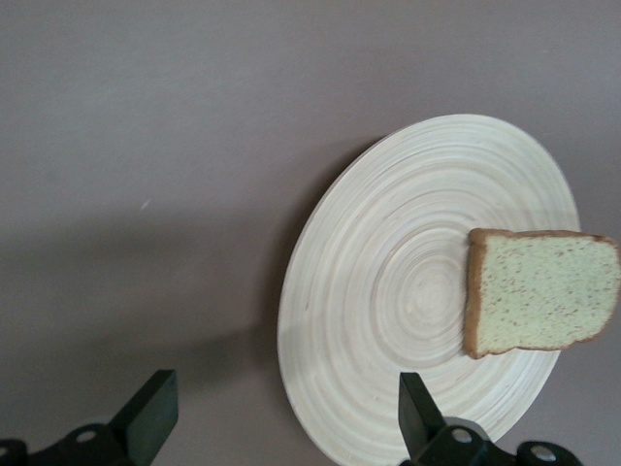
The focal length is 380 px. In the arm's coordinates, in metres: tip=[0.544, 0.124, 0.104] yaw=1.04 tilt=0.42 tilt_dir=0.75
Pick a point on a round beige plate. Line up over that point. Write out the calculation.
Round beige plate: pixel (374, 293)
Spot straight below the gripper: (235, 296)
Error right in the image ≈ 0.107 m
Error up in the image ≈ -0.011 m
Image right, in the arm's axes = (cos(yaw), sin(yaw)) = (cos(1.04), sin(1.04)) = (0.506, 0.862)
Image up, in the arm's axes = (-sin(yaw), cos(yaw)) = (-0.862, 0.506)
Move = error right × image right + error up × image up = 0.107 × (0.506, 0.862) + (-0.011) × (-0.862, 0.506) = (0.064, 0.087) m
New position = tip + move = (0.544, 0.124) + (0.064, 0.087) = (0.608, 0.211) m
Distance to move = √(0.064² + 0.087²) = 0.108 m
Lined up to begin with (within 0.02 m)? 0.108 ≥ 0.02, so no
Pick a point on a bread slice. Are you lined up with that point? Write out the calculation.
Bread slice: pixel (544, 288)
Spot straight below the gripper: (235, 296)
Error right in the image ≈ 0.262 m
Error up in the image ≈ -0.021 m, ignoring height (the point only appears above the landing spot because of the viewpoint)
Image right, in the arm's axes = (cos(yaw), sin(yaw)) = (cos(1.04), sin(1.04)) = (0.506, 0.862)
Image up, in the arm's axes = (-sin(yaw), cos(yaw)) = (-0.862, 0.506)
Move = error right × image right + error up × image up = 0.262 × (0.506, 0.862) + (-0.021) × (-0.862, 0.506) = (0.151, 0.215) m
New position = tip + move = (0.544, 0.124) + (0.151, 0.215) = (0.695, 0.339) m
Distance to move = √(0.151² + 0.215²) = 0.263 m
Lined up (within 0.02 m)? 0.263 ≥ 0.02, so no
